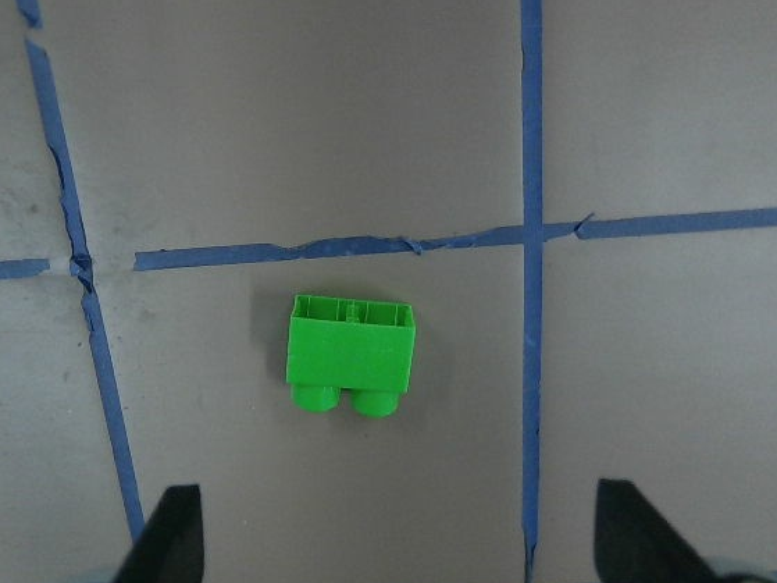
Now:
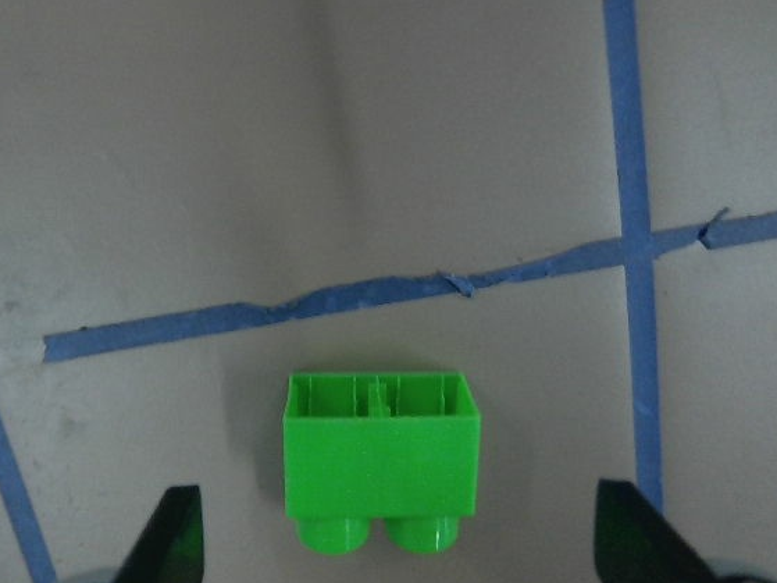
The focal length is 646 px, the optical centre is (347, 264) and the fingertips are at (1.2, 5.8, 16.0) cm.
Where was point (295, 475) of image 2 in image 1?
[294, 353]
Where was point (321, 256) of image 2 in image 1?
[324, 218]
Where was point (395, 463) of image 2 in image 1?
[359, 353]
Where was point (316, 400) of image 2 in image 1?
[312, 311]
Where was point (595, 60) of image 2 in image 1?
[513, 109]
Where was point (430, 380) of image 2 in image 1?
[388, 307]
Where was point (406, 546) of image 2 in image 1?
[361, 410]
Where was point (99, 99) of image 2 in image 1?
[189, 101]
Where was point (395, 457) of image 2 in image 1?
[359, 349]
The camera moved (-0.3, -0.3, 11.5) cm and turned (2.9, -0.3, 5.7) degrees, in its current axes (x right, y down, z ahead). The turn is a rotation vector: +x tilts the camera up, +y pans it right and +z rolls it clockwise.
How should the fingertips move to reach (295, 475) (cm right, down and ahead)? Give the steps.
In image 1: (294, 353)
Lens distortion: small
Without the rotation = (294, 353) rotated by (-2.9, 0.3, -5.7) degrees = (308, 391)
Disparity in y = 391 - 475 = -84 px
Pixels from centre = 391 - 264 = 127 px
Depth = (focal length * move down - pixels from centre * move ahead) / disparity = (646 * (-0.3) - 127 * 11.5) / (-84) = (-193.8 - 1460.5) / (-84) = -1654.3 / (-84) = 19.7 cm
Right of the camera = (x - centre x) * depth / focal length = (295 - 347) * 19.7 / 646 = -1.6 cm
Down from the camera = (y - centre y) * depth / focal length = (475 - 264) * 19.7 / 646 = 6.4 cm
Offset = (right, down, depth) - fingertips = (-1.6, 6.4, 19.7) - (1.2, 5.8, 16.0) = (-2.8, 0.6, 3.7) cm
Would closing now pinch that exact spot? no
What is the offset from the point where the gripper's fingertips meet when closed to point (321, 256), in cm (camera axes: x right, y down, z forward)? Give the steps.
In image 1: (324, 218)
Lens distortion: small
Without the rotation = (324, 218) rotated by (-2.9, 0.3, -5.7) degrees = (325, 253)
Disparity in x = 325 - 321 = 4 px, too small to triangulate
Depth by eye ~ 22.1 cm
Right of the camera = (x - centre x) * depth / focal length = (321 - 347) * 22.1 / 646 = -0.9 cm
Down from the camera = (y - centre y) * depth / focal length = (256 - 264) * 22.1 / 646 = -0.3 cm
Offset = (right, down, depth) - fingertips = (-0.9, -0.3, 22.1) - (1.2, 5.8, 16.0) = (-2.1, -6.1, 6.1) cm
Would closing now pinch that exact spot? no
